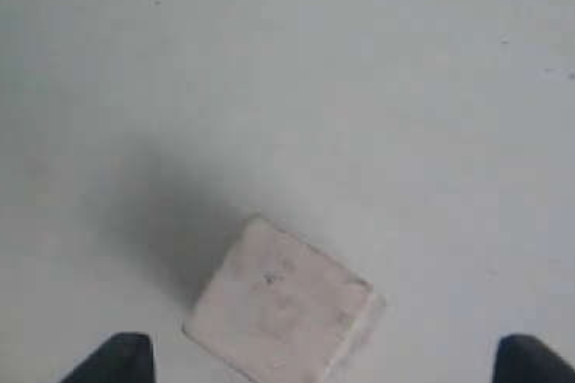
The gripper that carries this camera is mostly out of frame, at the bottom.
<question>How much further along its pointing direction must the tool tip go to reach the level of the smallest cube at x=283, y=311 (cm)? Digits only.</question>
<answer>7.8</answer>
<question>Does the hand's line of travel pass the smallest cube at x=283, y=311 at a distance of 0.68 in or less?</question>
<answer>no</answer>
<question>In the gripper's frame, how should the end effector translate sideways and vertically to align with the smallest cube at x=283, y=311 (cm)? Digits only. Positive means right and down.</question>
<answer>[-0.9, 3.4]</answer>
